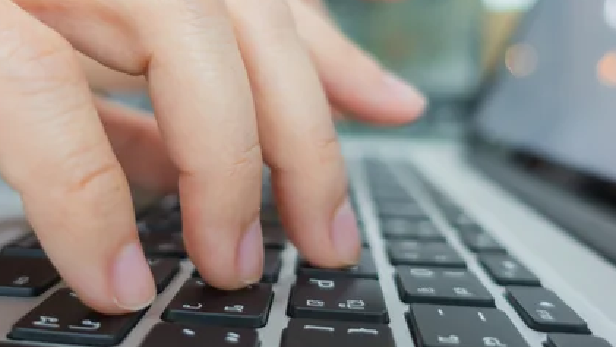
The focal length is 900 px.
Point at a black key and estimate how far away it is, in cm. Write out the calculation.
Pixel: (73, 322)
Endpoints: (18, 321), (133, 325)
Size in the image = √((133 - 18)² + (325 - 321)²) = 115 px
Real size ≈ 1.5 cm
Depth = focal length · real size / size in the image = 900 · 1.5 / 115 = 11.7 cm
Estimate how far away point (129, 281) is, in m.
0.12
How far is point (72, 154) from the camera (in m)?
0.12
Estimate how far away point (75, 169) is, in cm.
12.1
